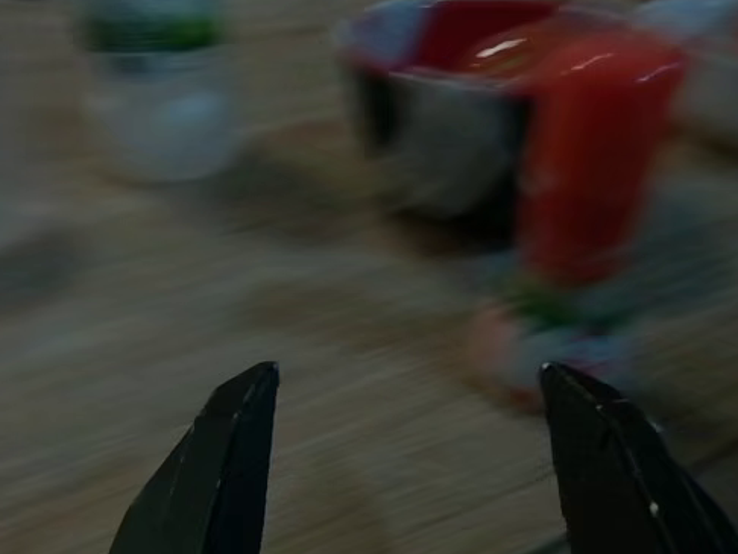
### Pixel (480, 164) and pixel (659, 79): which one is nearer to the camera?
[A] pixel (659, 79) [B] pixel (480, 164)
A

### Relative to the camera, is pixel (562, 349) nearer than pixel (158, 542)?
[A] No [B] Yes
A

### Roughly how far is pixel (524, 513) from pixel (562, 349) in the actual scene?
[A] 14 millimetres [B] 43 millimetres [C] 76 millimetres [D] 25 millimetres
B

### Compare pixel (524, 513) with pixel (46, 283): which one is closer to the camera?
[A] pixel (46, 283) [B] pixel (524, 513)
B

